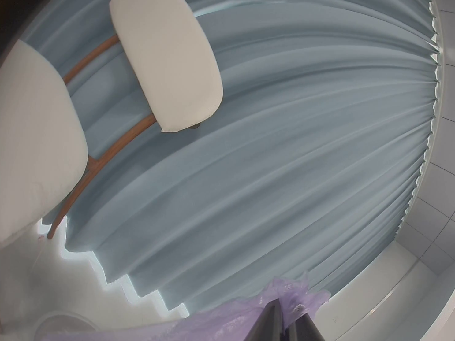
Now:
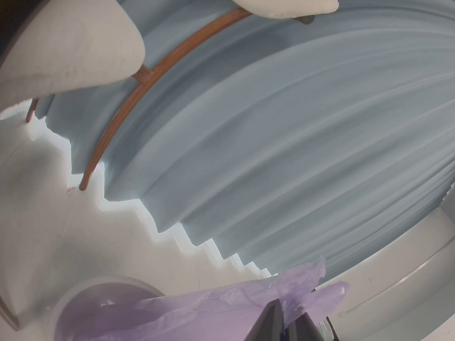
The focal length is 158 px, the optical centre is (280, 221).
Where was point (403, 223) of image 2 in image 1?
[357, 262]
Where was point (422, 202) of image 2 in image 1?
[371, 240]
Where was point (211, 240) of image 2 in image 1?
[156, 292]
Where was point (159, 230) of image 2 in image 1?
[108, 281]
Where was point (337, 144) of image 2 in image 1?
[258, 208]
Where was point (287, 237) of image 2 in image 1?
[229, 288]
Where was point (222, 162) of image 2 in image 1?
[156, 229]
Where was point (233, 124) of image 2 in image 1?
[165, 197]
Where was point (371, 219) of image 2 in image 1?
[318, 264]
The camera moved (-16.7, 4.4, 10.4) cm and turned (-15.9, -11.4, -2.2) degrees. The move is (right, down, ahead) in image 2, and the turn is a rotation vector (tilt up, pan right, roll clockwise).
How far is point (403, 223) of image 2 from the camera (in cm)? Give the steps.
Same point in image 1: (357, 262)
Lens distortion: too large to triangulate
Estimated depth ~ 171.1 cm
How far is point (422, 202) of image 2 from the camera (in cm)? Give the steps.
Same point in image 1: (371, 240)
Lens distortion: too large to triangulate
Estimated depth ~ 144.8 cm
